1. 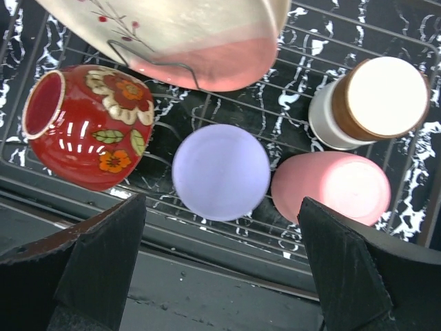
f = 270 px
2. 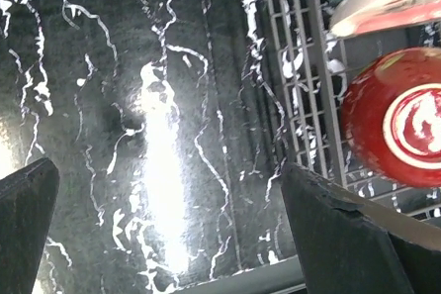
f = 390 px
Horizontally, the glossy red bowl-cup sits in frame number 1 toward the left.
